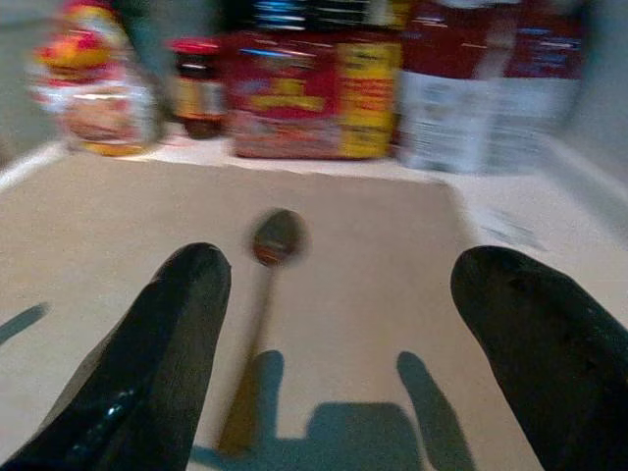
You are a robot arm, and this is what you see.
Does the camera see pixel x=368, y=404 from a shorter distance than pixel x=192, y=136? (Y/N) Y
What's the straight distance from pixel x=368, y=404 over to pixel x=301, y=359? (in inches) 1.6
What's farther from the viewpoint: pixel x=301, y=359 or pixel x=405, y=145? pixel x=405, y=145
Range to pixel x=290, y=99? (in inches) 15.4
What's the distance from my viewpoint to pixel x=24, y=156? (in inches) 15.8
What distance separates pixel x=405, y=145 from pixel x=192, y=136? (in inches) 9.7
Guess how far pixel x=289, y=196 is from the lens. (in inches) 14.0
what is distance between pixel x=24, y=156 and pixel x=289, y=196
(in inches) 11.0
